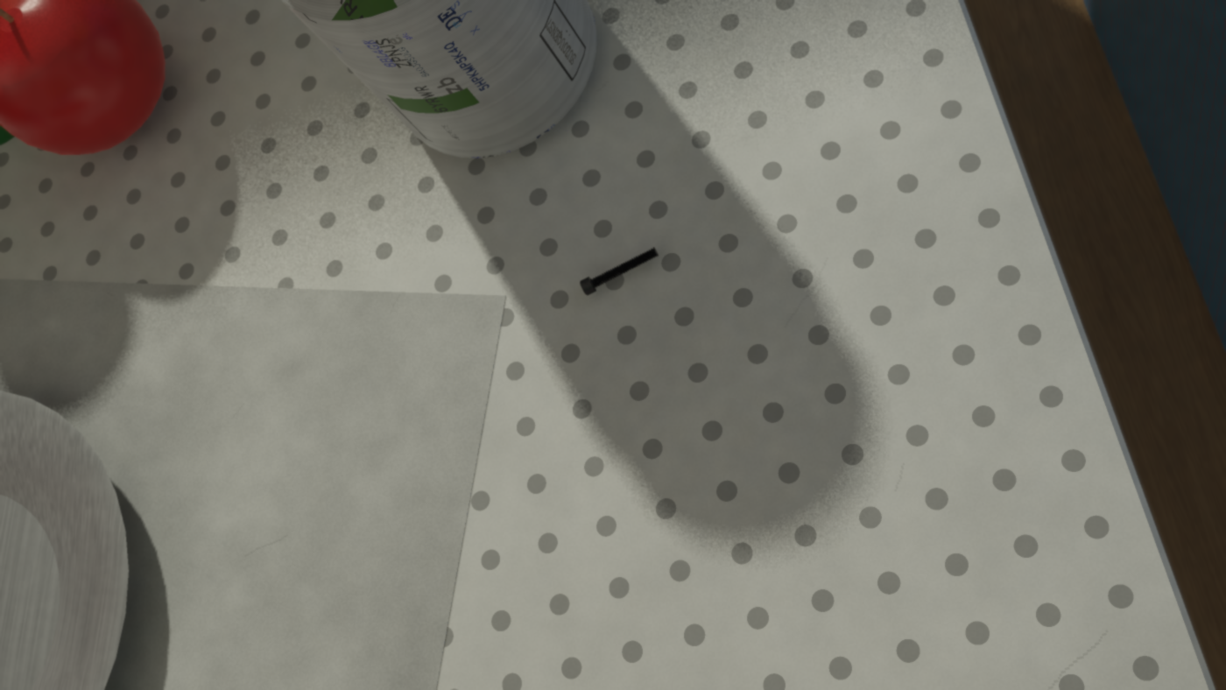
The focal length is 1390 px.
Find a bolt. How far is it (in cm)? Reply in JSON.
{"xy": [616, 271], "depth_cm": 51.1}
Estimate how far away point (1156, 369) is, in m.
1.204
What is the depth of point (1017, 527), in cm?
44.2
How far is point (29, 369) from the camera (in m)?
0.590
